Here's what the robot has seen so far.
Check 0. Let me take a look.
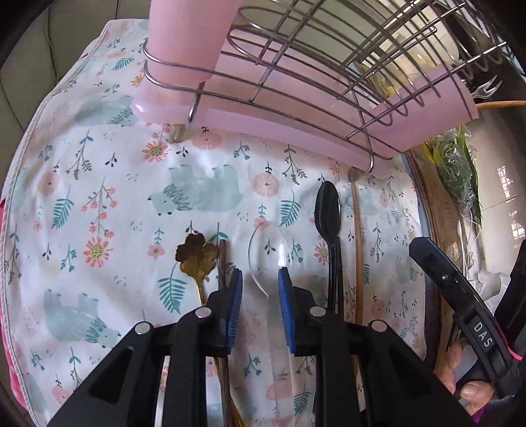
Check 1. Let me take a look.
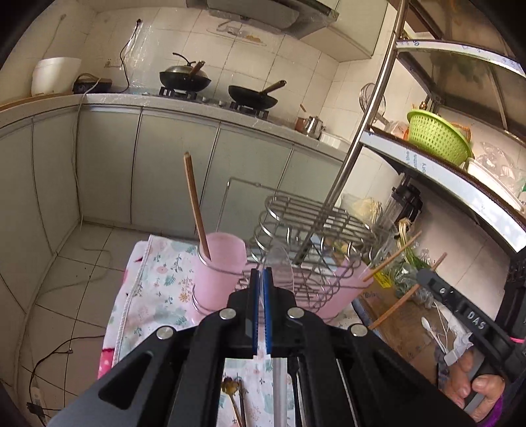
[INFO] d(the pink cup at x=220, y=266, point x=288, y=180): 94.3 cm
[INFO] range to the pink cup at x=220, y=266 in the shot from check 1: 22.1 cm
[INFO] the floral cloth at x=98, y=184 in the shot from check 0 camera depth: 10.5 cm
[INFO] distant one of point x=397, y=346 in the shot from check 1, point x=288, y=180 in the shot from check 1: point x=288, y=180 in the shot from check 1
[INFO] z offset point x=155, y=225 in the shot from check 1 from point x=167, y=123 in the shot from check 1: 27.6 cm
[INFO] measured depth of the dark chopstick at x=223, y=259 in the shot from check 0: 13.2 cm
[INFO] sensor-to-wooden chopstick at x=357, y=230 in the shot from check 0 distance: 18.9 cm
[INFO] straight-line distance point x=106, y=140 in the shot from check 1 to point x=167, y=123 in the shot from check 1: 33.4 cm
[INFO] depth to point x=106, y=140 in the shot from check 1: 70.8 cm
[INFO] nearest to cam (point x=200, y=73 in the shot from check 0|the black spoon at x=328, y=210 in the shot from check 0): point x=200, y=73 in the shot from check 0
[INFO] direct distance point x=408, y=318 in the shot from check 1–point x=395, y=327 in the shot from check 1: 8.0 cm
